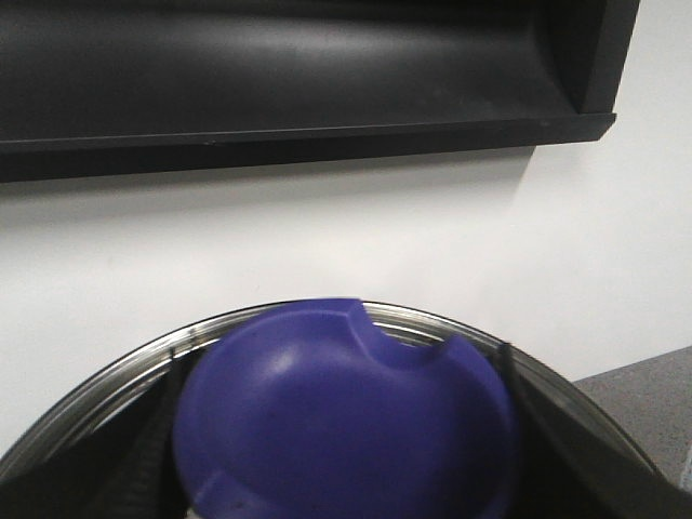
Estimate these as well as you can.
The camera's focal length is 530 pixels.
Would you say the blue lid knob near column 346, row 423 lies more than 20 cm from where the camera is? Return a boolean.

false

Please report the distance between the lens and point column 435, row 243. Use a full sentence.

The camera is separated from point column 435, row 243 by 48.2 cm.

I'd like the distance from the camera to the black hood near column 304, row 76. Use a full sentence.

From where the picture was taken, the black hood near column 304, row 76 is about 34.2 cm away.

Tell me if point column 398, row 501 is farther away than point column 548, row 384. Return a boolean.

false

